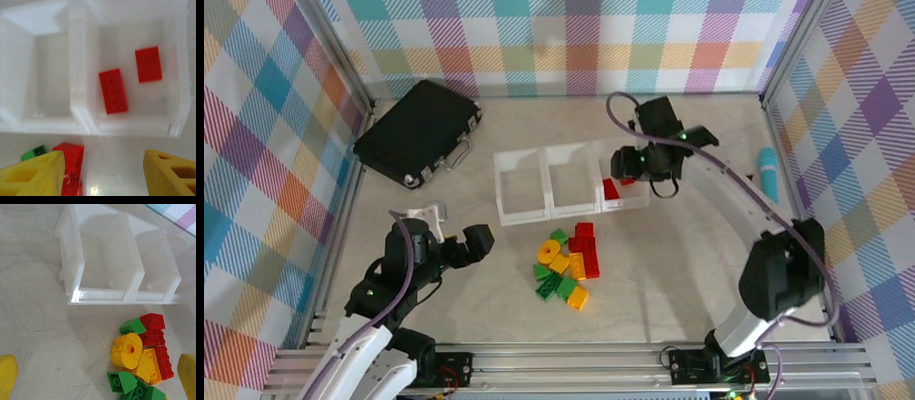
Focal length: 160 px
The side of the gripper that the red block at column 70, row 153 is on is the left.
